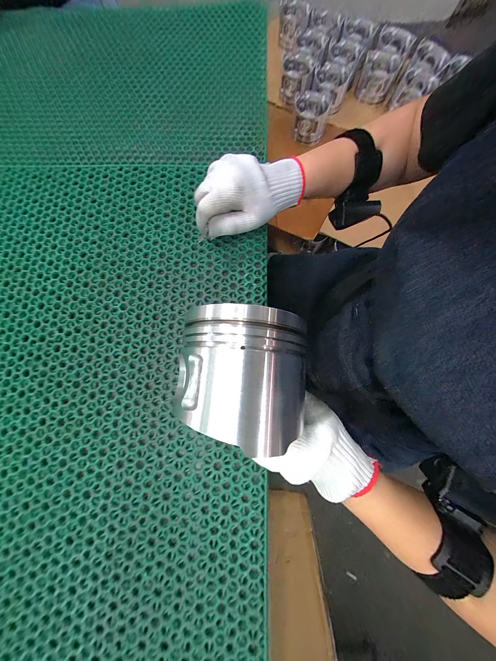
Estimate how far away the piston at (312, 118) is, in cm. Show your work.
Opposite edges: (316, 91), (305, 144)
Physical span ≈ 18.0 cm
Span in pixels = √((316 - 305)² + (144 - 91)²) = 54 px
Focal length ≈ 220 px
Distance from the camera = focal length × physical span / span in pixels = 220 × 18.0 / 54 = 73.3 cm
